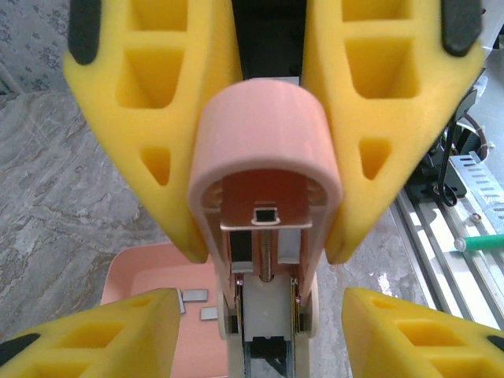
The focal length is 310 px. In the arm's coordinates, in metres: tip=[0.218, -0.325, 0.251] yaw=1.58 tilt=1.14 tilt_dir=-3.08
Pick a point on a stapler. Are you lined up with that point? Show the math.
Stapler: at (264, 126)
Spot straight below the gripper: (260, 305)
Offset right in the image ≈ 0.007 m
Offset up in the image ≈ -0.001 m
Image right, in the arm's axes = (cos(yaw), sin(yaw)) = (cos(1.58), sin(1.58)) = (-0.009, 1.000)
Image up, in the arm's axes = (-sin(yaw), cos(yaw)) = (-1.000, -0.009)
Move = offset right × image right + offset up × image up = 0.007 × (-0.009, 1.000) + (-0.001) × (-1.000, -0.009) = (0.001, 0.007) m
Target = tip + move = (0.218, -0.325) + (0.001, 0.007) = (0.219, -0.318) m
Length of the move = √(0.001² + 0.007²) = 0.007 m
Lined up (within 0.02 m)? 0.007 < 0.02, so yes
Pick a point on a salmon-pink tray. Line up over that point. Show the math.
Salmon-pink tray: at (150, 268)
Spot straight below the gripper: (260, 305)
Offset right in the image ≈ -0.152 m
Offset up in the image ≈ 0.123 m
Image right, in the arm's axes = (cos(yaw), sin(yaw)) = (cos(1.58), sin(1.58)) = (-0.009, 1.000)
Image up, in the arm's axes = (-sin(yaw), cos(yaw)) = (-1.000, -0.009)
Move = offset right × image right + offset up × image up = -0.152 × (-0.009, 1.000) + 0.123 × (-1.000, -0.009) = (-0.122, -0.153) m
Target = tip + move = (0.218, -0.325) + (-0.122, -0.153) = (0.096, -0.478) m
Length of the move = √((-0.122)² + (-0.153)²) = 0.196 m
Lined up before moving (within 0.02 m)? 0.196 ≥ 0.02, so no
